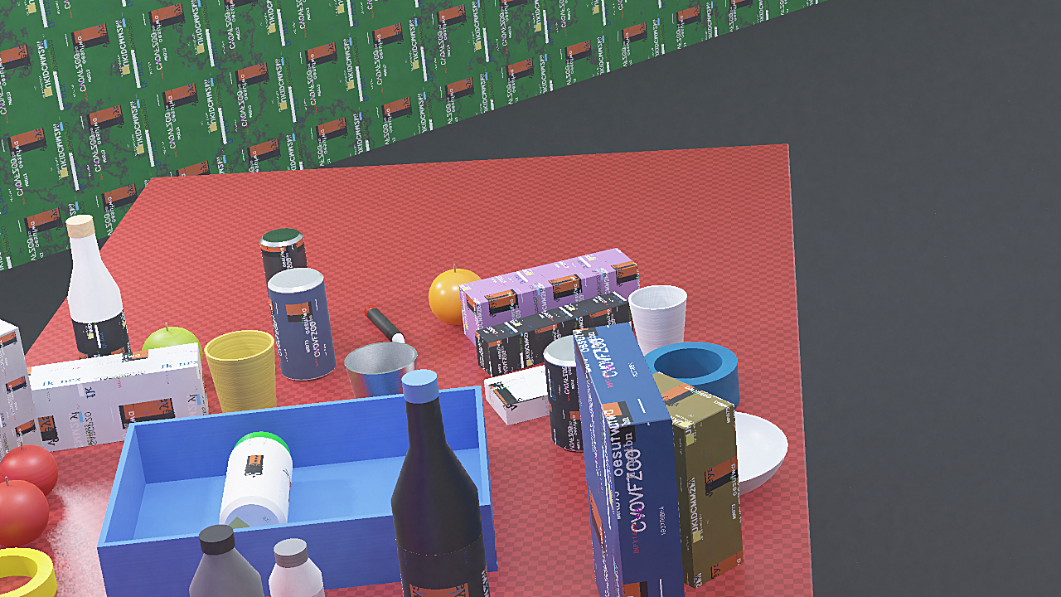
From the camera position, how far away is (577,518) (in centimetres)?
210.9

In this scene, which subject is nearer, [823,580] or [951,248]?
[823,580]

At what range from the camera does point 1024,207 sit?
179.59 inches

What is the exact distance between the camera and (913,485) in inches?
138.16

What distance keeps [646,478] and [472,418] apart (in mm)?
541

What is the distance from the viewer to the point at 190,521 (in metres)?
2.17

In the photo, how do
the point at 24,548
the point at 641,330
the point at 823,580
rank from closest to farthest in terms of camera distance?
the point at 24,548, the point at 641,330, the point at 823,580

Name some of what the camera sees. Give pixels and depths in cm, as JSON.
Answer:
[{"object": "jar", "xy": [257, 482], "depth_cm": 209.4}]

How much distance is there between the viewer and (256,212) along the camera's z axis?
2.98 m

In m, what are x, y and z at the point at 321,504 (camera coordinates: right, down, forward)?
(-0.219, 0.216, 2.178)

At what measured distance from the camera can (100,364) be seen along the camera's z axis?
236.4 cm

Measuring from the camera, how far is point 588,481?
1.93 m

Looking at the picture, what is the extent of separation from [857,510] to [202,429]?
1.53 meters

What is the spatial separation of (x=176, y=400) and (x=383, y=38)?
9.769ft

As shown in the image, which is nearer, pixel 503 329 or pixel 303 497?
pixel 303 497

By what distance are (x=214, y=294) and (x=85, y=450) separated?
0.42 metres

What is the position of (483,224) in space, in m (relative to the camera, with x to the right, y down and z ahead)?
(-0.065, -0.102, 2.862)

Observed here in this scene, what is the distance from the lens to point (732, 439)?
194.5cm
